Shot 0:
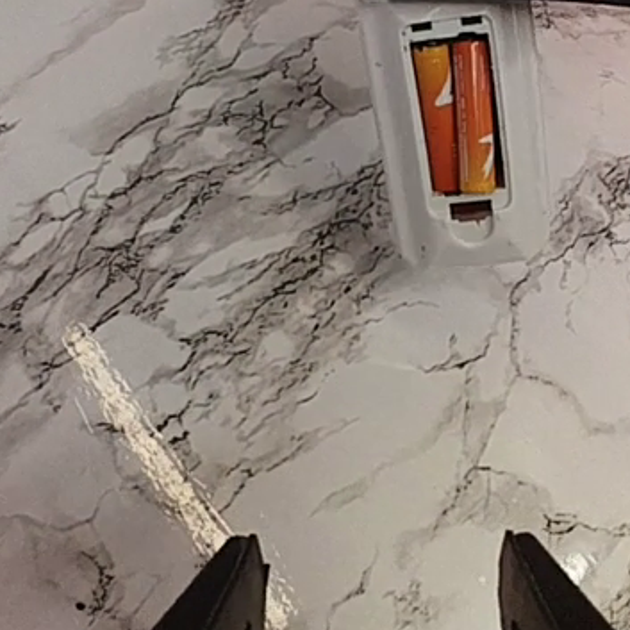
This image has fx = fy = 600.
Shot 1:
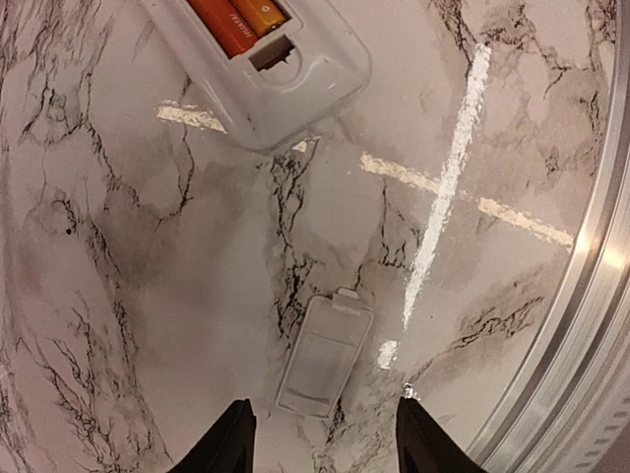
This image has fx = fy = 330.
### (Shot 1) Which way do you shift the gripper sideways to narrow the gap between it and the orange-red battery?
Left

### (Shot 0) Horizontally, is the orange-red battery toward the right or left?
Right

